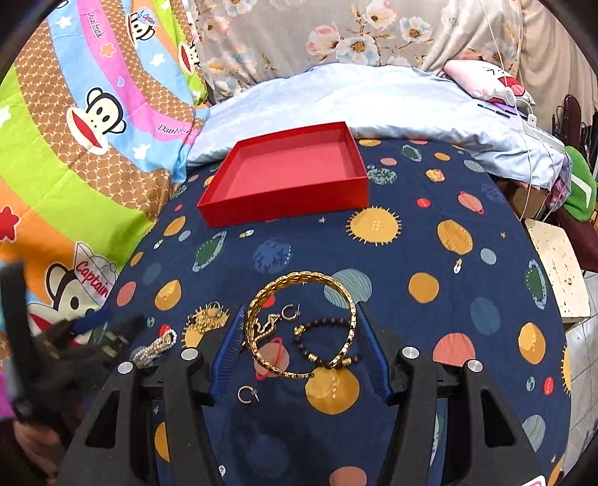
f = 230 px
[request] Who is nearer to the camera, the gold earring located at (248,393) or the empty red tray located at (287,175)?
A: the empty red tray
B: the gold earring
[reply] B
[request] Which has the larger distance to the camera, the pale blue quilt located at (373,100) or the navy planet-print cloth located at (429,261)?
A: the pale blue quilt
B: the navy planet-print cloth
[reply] A
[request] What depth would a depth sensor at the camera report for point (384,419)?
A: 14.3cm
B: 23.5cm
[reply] A
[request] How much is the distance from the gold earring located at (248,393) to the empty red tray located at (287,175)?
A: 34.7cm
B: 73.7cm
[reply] A
